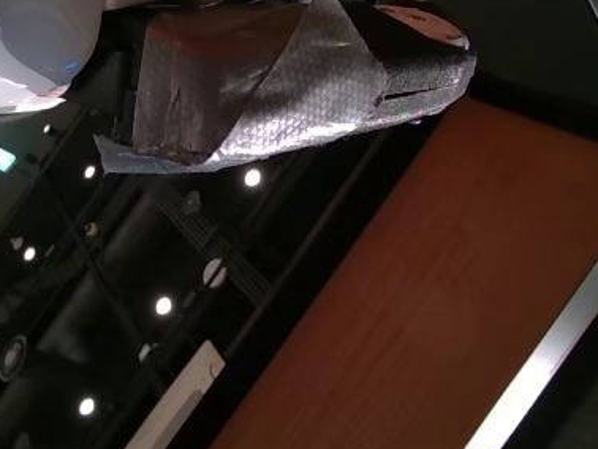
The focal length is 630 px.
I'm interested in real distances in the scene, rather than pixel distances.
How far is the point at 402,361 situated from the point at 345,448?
0.345 feet

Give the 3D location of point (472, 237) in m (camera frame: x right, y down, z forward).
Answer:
(0.177, 0.012, 0.667)

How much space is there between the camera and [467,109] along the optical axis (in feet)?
2.41

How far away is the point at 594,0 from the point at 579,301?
0.925 ft

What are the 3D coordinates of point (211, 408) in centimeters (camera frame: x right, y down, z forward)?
(-10.5, 21.6, 75.6)

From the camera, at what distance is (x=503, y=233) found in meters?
0.64

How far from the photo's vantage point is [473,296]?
0.64 meters

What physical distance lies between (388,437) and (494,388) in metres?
0.12

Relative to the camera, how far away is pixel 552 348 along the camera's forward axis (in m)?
0.58

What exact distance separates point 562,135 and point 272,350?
0.40 m

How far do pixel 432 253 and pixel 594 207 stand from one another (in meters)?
0.17

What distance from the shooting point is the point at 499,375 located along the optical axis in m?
0.59

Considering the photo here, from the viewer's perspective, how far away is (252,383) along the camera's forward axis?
0.76 m

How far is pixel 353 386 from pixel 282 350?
4.39 inches

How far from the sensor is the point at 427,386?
2.076 ft

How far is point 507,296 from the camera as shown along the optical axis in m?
0.61

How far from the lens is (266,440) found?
72.4 centimetres

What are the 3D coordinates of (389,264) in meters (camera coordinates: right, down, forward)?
(0.100, 0.044, 0.723)
